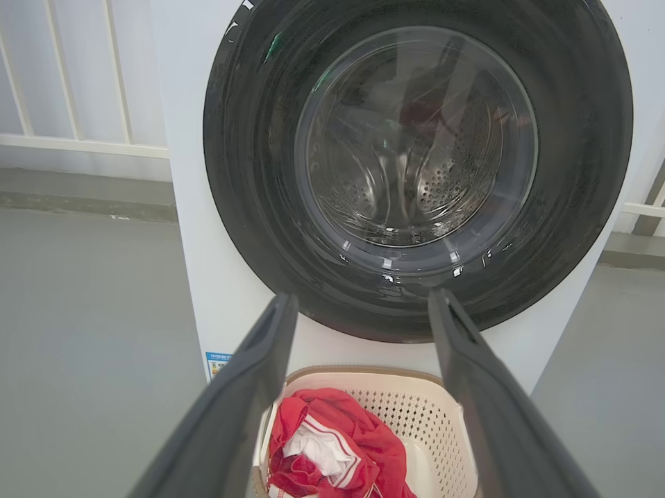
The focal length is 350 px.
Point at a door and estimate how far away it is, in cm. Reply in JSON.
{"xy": [588, 138], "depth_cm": 36.2}
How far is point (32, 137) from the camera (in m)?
1.108
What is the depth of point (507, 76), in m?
0.355
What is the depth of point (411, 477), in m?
0.523
